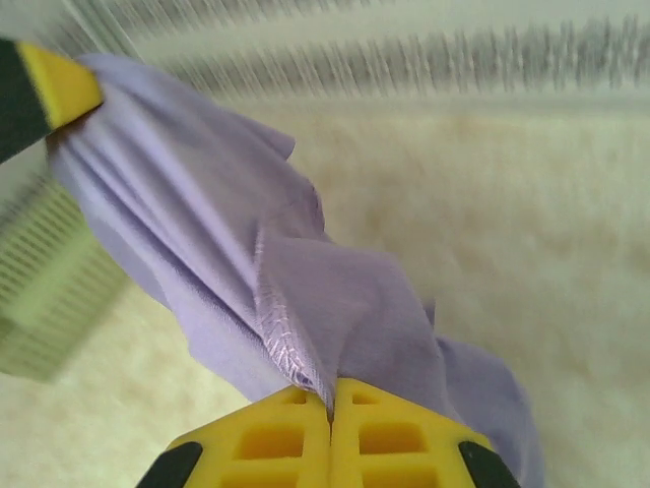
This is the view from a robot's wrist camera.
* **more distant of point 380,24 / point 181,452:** point 380,24
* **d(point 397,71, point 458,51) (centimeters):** 9
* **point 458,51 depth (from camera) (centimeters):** 52
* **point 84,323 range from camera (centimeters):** 54
